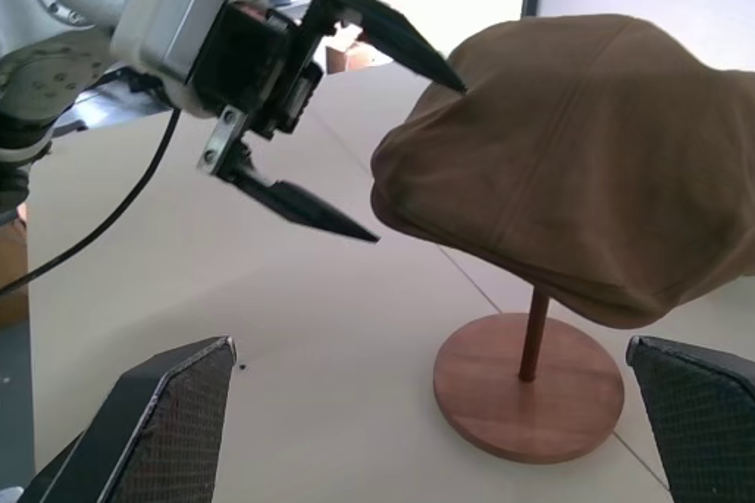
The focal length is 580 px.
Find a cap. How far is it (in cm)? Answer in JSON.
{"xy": [594, 159], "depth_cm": 26.2}
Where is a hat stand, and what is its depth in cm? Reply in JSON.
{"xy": [530, 381], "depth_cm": 41.4}
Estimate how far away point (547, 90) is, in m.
0.265
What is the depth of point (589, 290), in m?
0.263
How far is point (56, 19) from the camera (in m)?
0.270
